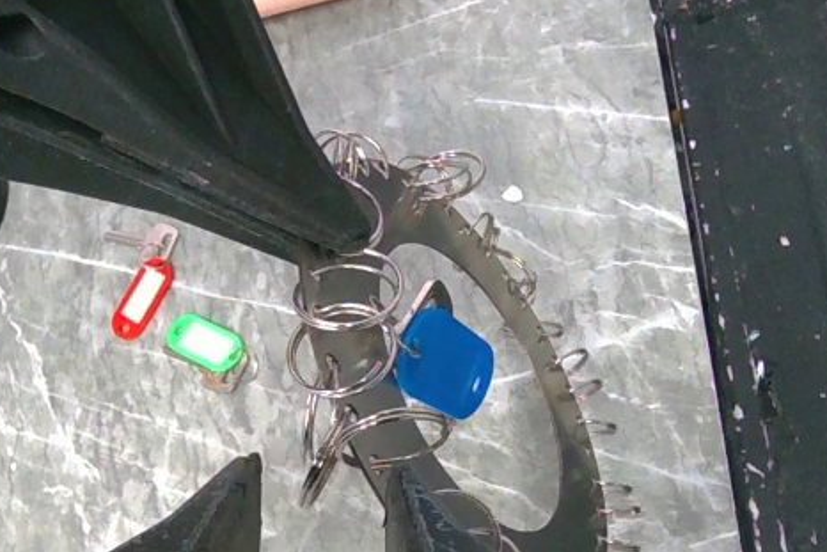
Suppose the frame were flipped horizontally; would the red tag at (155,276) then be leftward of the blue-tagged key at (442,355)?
no

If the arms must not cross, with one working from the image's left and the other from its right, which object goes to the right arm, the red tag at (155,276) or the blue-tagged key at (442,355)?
the blue-tagged key

